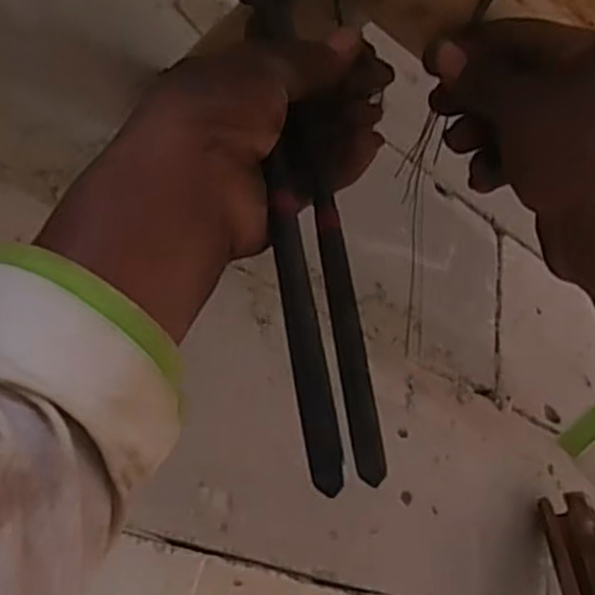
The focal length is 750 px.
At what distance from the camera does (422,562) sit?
606 mm

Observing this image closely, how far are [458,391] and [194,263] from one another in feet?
1.614

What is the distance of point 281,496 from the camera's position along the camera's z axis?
52.1cm

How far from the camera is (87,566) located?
0.658 feet

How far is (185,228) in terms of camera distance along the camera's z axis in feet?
0.829

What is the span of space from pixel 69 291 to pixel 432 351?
55.0 centimetres

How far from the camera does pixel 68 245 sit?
0.238m

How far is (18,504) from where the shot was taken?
0.179 metres

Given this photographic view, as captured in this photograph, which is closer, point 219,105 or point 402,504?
point 219,105

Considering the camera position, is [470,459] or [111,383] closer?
[111,383]

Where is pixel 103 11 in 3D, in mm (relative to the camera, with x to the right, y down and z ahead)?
(-143, -210, 560)

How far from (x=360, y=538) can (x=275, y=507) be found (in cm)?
8.5

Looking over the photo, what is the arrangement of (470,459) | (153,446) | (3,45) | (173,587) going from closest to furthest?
(153,446)
(173,587)
(3,45)
(470,459)

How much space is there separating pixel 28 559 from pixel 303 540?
0.367 meters

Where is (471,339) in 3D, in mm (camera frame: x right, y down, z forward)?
(182, 44, 783)

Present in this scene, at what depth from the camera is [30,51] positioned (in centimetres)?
50.5

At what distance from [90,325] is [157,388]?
2.7 cm

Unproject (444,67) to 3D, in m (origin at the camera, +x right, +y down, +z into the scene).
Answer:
(0.065, -0.102, 0.336)

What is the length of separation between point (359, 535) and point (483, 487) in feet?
0.519

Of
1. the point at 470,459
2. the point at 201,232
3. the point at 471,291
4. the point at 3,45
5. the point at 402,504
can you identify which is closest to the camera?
the point at 201,232

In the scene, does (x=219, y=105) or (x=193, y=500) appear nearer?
(x=219, y=105)

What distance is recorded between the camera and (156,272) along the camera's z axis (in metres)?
0.245

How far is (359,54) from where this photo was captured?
320 millimetres
